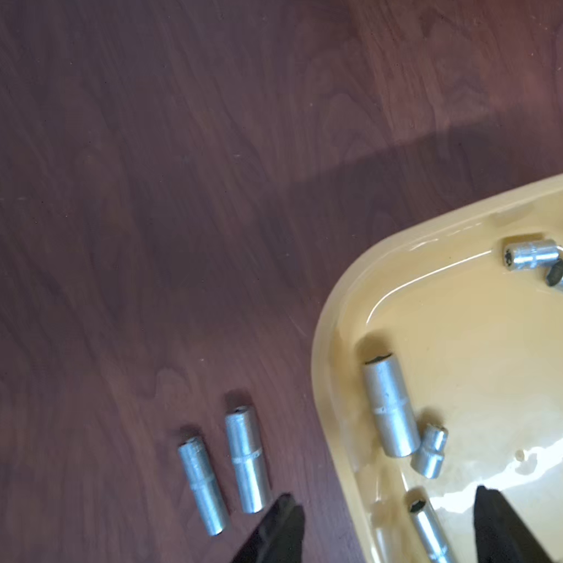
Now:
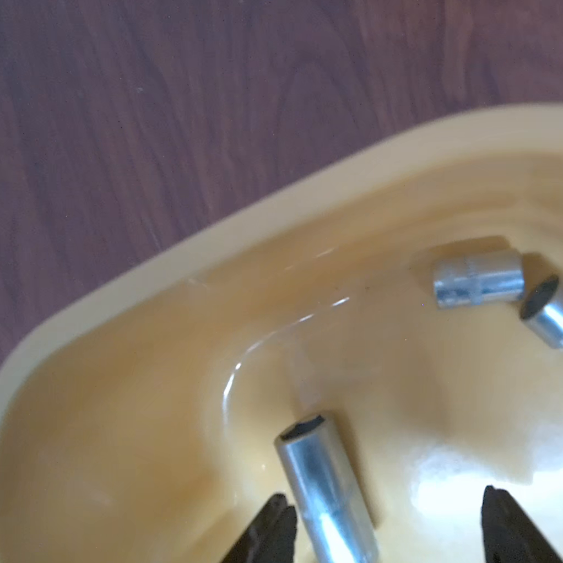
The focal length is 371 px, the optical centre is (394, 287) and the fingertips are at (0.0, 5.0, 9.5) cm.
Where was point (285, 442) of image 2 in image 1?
[369, 364]
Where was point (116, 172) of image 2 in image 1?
[217, 212]
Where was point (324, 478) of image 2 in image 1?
[394, 386]
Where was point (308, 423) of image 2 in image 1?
[383, 356]
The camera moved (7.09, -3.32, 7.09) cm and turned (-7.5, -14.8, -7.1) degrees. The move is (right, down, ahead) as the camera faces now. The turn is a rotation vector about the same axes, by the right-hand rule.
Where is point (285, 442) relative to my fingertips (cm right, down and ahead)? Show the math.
Same point in image 1: (369, 364)
Lens distortion: small
Without the rotation = (369, 364) rotated by (7.5, 14.8, 7.1) degrees = (459, 317)
Disparity in x = 459 - 285 = 174 px
Pixels from centre = 459 - 394 = 65 px
Depth = (focal length * move right - pixels from centre * move ahead) / disparity = (371 * 7.09 - 65 * 7.09) / 174 = (2630.39 - 460.85) / 174 = 2169.54 / 174 = 12.5 cm
Right of the camera ≈ -3.7 cm
Down from the camera ≈ 4.9 cm
From the fingertips = (right, down, depth) - fingertips = (-3.7, 4.9, 12.5) - (0.0, 5.0, 9.5) = (-3.7, -0.1, 3.0) cm
Would the fingertips close on that exact spot? no
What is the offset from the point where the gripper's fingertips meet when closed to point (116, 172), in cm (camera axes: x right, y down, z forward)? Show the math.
Same point in image 1: (217, 212)
Lens distortion: small
Without the rotation = (217, 212) rotated by (7.5, 14.8, 7.1) degrees = (332, 153)
Disparity in x = 332 - 116 = 216 px
Pixels from centre = 332 - 394 = -62 px
Depth = (focal length * move right - pixels from centre * move ahead) / disparity = (371 * 7.09 - (-62) * 7.09) / 216 = (2630.39 - (-439.58)) / 216 = 3069.97 / 216 = 14.2 cm
Right of the camera ≈ -10.7 cm
Down from the camera ≈ -4.1 cm
From the fingertips = (right, down, depth) - fingertips = (-10.7, -4.1, 14.2) - (0.0, 5.0, 9.5) = (-10.7, -9.1, 4.7) cm
Would the fingertips close on that exact spot? no
